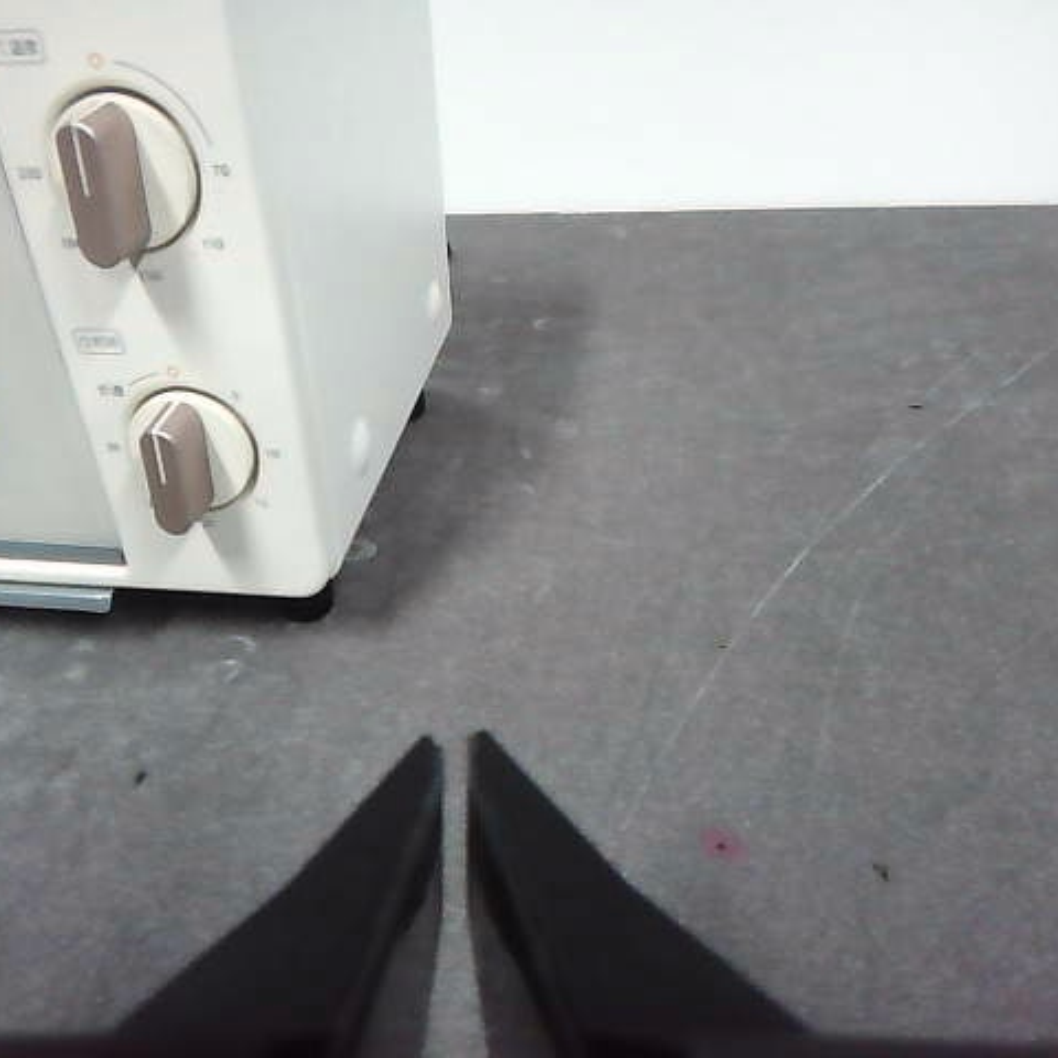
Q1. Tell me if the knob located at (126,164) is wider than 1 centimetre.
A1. yep

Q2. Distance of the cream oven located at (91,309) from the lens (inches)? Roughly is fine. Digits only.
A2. 10

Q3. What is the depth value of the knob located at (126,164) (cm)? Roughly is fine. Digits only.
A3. 23

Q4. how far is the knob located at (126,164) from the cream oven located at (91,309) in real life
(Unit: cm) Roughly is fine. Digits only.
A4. 5

